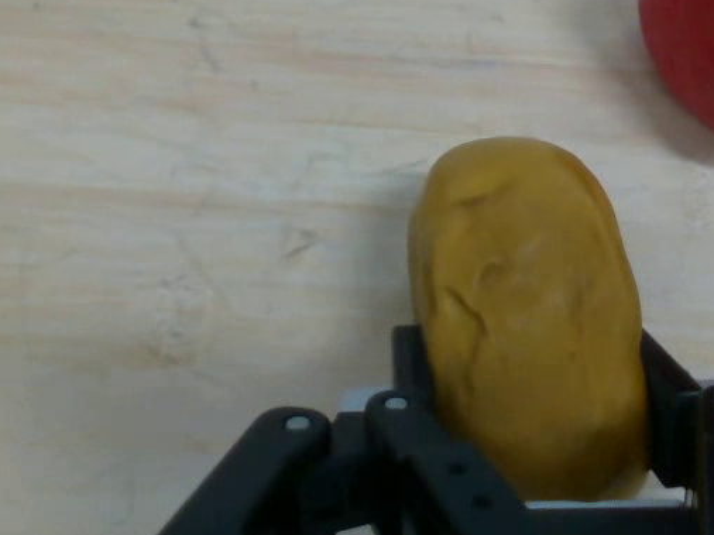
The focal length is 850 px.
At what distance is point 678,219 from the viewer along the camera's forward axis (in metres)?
0.240

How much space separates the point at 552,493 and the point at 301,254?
10.5 cm

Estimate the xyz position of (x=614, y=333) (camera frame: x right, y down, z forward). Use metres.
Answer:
(0.050, 0.013, 0.165)

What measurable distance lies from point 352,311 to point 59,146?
97mm

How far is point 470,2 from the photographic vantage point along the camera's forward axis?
0.859 ft

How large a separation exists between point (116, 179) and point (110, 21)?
0.052 m

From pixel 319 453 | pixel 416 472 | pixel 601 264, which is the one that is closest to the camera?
pixel 416 472

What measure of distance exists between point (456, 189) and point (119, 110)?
4.64 inches

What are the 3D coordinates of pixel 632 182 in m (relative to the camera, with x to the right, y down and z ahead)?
(0.079, -0.024, 0.244)

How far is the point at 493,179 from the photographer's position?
180 mm

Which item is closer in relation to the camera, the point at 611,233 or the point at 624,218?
the point at 611,233

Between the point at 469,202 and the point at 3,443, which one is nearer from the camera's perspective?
the point at 469,202

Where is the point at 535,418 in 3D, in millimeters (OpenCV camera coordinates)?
(33, 28, 158)

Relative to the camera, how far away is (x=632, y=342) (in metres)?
0.166

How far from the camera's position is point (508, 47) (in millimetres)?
257

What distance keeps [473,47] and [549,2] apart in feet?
0.094

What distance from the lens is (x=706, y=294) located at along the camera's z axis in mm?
233

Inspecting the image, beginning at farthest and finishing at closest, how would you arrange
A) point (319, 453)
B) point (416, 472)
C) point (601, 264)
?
1. point (601, 264)
2. point (319, 453)
3. point (416, 472)

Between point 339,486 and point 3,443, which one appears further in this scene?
point 3,443

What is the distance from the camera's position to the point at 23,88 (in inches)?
10.01

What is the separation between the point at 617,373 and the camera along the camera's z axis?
0.162 metres

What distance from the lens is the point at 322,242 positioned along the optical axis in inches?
9.39

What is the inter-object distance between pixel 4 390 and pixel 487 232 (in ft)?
0.446
